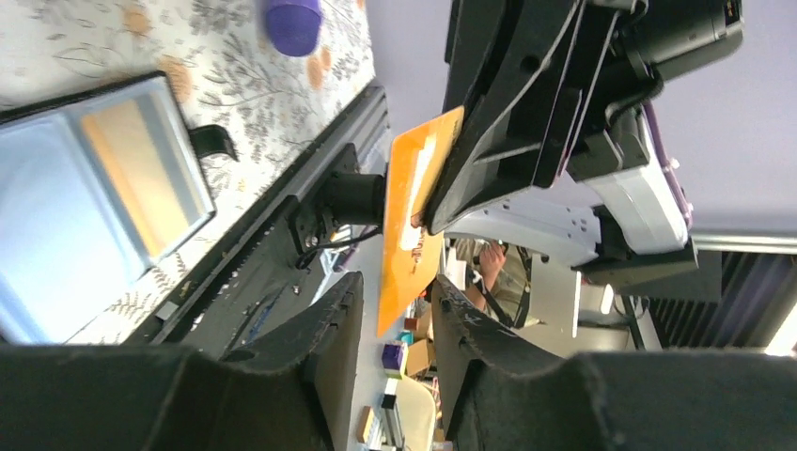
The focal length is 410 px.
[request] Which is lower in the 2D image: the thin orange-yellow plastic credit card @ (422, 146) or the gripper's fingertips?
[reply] The gripper's fingertips are lower in the 2D image.
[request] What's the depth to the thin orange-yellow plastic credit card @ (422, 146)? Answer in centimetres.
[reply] As far as I can tell, the thin orange-yellow plastic credit card @ (422, 146) is 13.5 cm from the camera.
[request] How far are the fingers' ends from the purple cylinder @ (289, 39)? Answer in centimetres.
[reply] The straight-line distance between the gripper tips and the purple cylinder @ (289, 39) is 29.9 cm.
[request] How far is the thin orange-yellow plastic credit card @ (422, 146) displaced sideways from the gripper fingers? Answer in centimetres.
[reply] The lateral move that lines the hand up with the thin orange-yellow plastic credit card @ (422, 146) is 0.9 cm right.
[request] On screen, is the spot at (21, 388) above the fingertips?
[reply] No.
